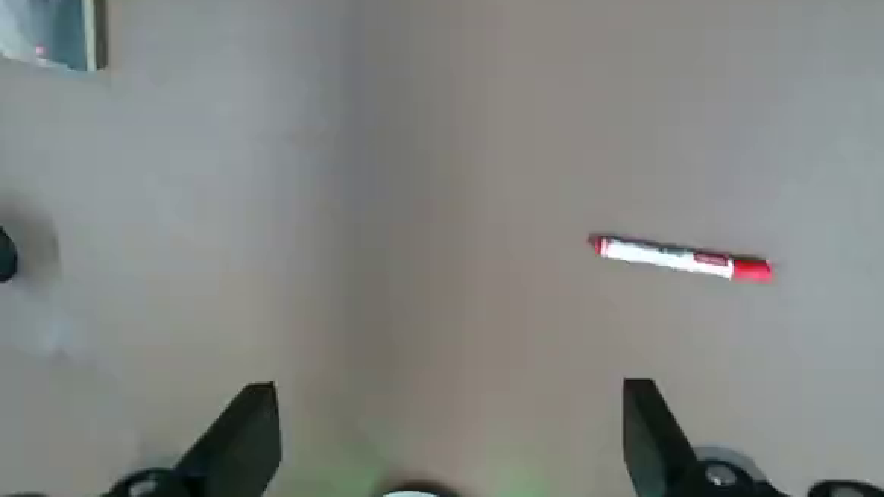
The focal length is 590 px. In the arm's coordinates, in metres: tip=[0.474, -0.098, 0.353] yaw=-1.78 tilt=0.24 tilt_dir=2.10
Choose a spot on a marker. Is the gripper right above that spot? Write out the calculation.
Marker: at (609, 246)
Spot straight below the gripper: (554, 127)
Offset right in the image ≈ 0.049 m
Offset up in the image ≈ -0.102 m
Image right, in the arm's axes = (cos(yaw), sin(yaw)) = (cos(-1.78), sin(-1.78)) = (-0.208, -0.978)
Image up, in the arm's axes = (-sin(yaw), cos(yaw)) = (0.978, -0.208)
Move = offset right · image right + offset up · image up = 0.049 · (-0.208, -0.978) + (-0.102) · (0.978, -0.208) = (-0.110, -0.027) m
Target = tip + move = (0.474, -0.098) + (-0.110, -0.027) = (0.364, -0.125) m
Length of the move = √((-0.110)² + (-0.027)²) = 0.113 m
Lined up (within 0.02 m)? 0.113 ≥ 0.02, so no
